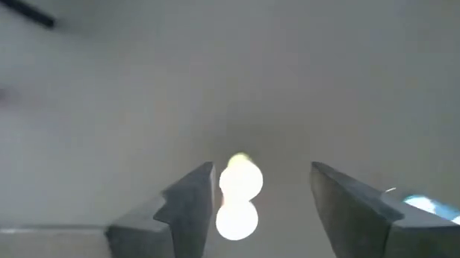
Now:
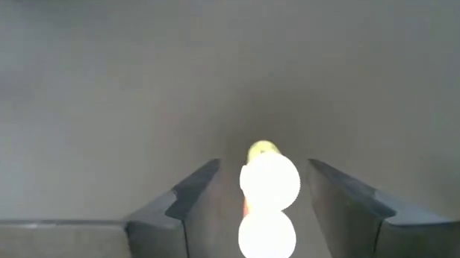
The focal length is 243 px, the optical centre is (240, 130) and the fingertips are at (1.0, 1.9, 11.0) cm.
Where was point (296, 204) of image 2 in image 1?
[260, 196]
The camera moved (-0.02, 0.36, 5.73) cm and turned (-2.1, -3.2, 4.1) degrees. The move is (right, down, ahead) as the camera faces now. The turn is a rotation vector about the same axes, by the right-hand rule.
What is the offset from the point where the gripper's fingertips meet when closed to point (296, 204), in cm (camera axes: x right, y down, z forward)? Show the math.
In image 1: (260, 196)
Lens distortion: small, but there's too little parallax to triangulate reliably
Depth ≈ 17.7 cm
Right of the camera = (x - centre x) · depth / focal length = (296 - 240) · 17.7 / 243 = 4.1 cm
Down from the camera = (y - centre y) · depth / focal length = (204 - 130) · 17.7 / 243 = 5.4 cm
Offset = (right, down, depth) - fingertips = (4.1, 5.4, 17.7) - (1.0, 1.9, 11.0) = (3.1, 3.5, 6.7) cm
Between the fingers? no
